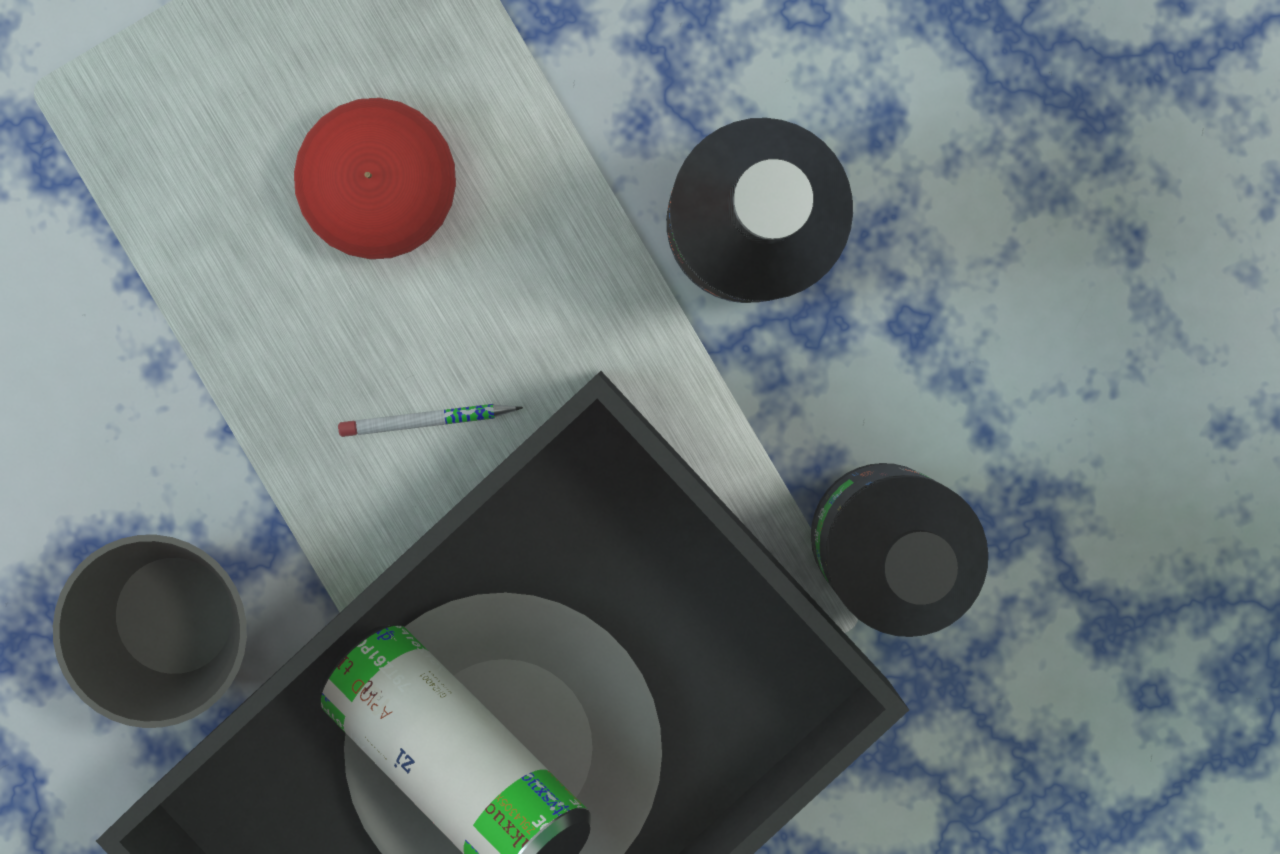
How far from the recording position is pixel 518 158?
1.541 m

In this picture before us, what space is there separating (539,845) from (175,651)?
22.3 cm

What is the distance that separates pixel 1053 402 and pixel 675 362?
180mm

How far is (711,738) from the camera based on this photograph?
5.074 ft

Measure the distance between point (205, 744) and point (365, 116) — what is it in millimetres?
292

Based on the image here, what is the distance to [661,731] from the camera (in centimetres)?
154.6

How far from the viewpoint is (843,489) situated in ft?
4.846

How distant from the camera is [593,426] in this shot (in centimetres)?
154.2

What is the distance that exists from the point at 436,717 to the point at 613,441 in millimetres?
167

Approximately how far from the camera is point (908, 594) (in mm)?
1342

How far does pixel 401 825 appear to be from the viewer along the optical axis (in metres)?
1.534

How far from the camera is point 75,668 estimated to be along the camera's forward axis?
1477 mm

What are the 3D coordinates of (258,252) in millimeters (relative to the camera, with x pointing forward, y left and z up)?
(1542, 180, 82)

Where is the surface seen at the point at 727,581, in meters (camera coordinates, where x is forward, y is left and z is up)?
(1.544, -0.041, -0.073)

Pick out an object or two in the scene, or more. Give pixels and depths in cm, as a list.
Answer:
- cup (149, 631): 154.6 cm
- pen (423, 419): 153.7 cm
